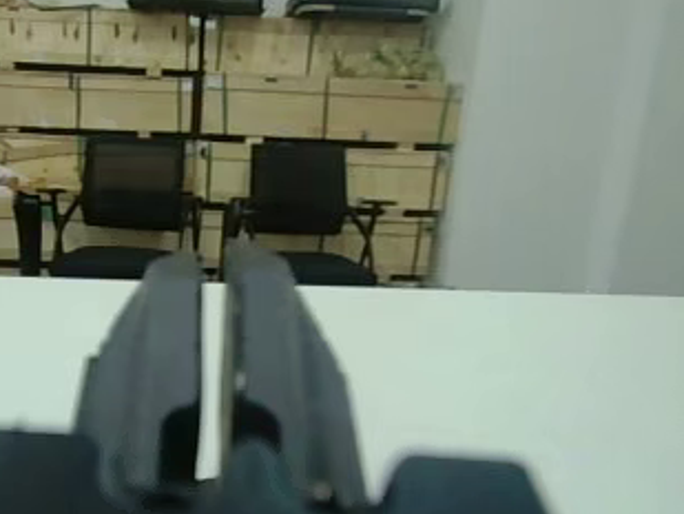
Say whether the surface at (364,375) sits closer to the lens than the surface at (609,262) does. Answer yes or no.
Yes
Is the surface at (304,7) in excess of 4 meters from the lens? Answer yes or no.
No
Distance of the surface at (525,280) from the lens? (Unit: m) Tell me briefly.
Somewhere near 2.6 meters.
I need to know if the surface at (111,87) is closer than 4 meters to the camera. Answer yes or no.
Yes
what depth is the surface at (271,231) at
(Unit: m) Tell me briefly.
Approximately 2.4 meters.
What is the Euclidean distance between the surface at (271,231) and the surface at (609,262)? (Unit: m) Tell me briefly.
Approximately 1.2 meters.
